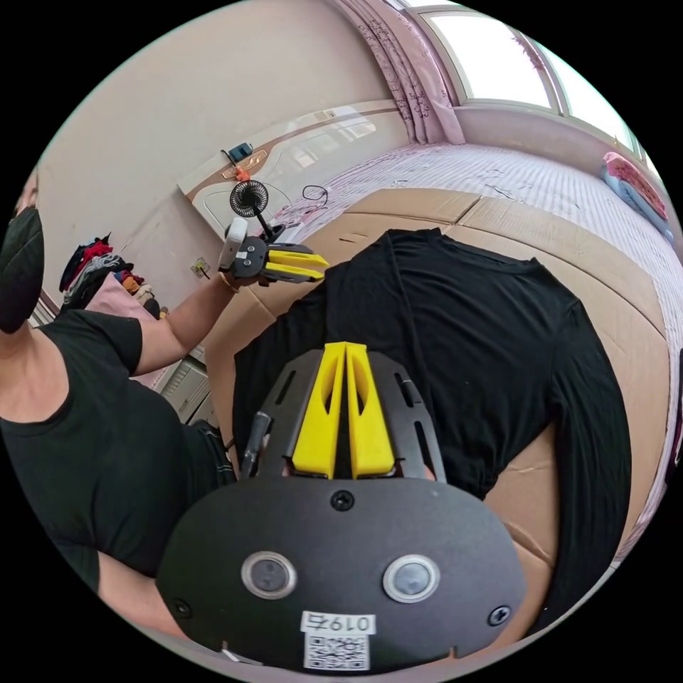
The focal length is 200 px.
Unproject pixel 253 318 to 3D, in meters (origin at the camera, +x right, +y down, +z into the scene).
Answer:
(-0.320, -0.095, 0.669)

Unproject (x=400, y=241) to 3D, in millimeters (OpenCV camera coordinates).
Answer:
(186, -330, 574)

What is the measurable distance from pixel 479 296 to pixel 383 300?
0.219 m

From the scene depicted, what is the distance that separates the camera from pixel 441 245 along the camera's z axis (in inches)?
19.32

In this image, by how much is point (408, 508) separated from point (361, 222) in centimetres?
96.2

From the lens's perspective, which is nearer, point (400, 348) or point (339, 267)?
point (400, 348)

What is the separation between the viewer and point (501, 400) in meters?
0.245

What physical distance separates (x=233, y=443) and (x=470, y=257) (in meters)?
0.770

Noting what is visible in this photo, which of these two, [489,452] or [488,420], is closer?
[489,452]

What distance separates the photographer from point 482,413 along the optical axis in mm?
250

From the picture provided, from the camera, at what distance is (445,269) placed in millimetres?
437

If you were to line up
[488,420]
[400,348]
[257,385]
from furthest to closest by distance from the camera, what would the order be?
1. [257,385]
2. [400,348]
3. [488,420]

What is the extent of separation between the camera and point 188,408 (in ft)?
4.183

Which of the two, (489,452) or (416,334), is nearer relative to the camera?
(489,452)

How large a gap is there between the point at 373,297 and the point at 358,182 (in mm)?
1472

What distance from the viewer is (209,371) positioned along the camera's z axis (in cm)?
63.0

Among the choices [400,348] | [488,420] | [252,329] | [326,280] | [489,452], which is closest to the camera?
[489,452]

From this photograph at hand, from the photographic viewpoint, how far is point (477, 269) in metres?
0.399

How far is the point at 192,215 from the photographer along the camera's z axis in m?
1.125

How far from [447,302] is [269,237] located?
3.756 ft

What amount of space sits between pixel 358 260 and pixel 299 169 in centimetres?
156.0

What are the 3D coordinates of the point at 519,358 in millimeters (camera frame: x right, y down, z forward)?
(305, 23, 265)

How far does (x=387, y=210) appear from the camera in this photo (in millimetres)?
774
